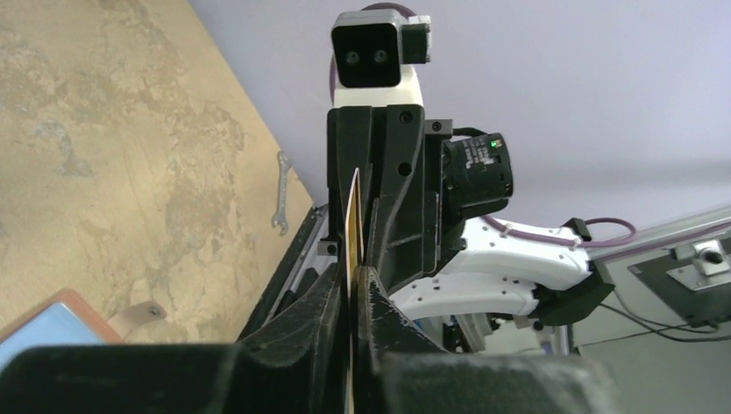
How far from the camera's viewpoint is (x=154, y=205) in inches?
16.23

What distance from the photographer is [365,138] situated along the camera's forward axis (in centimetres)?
21.1

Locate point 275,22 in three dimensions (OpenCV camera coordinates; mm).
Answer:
(-151, -312, 638)

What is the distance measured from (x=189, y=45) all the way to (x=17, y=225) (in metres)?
0.372

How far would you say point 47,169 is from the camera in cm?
32.8

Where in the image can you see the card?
(353, 226)

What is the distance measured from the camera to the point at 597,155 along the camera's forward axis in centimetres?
64.8

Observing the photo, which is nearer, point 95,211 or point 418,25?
point 418,25

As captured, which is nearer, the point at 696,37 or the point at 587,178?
the point at 696,37

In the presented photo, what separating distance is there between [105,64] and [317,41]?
32.8 centimetres

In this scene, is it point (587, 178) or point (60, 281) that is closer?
point (60, 281)

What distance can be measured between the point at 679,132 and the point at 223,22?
0.789m

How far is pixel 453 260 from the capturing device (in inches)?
14.15

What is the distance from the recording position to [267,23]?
2.101ft

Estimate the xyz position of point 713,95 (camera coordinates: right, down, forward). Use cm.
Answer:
(54.4, -17.5, 57.4)

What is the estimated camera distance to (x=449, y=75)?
0.629 m

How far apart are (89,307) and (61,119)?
0.581 feet

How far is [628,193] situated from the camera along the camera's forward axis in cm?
67.1
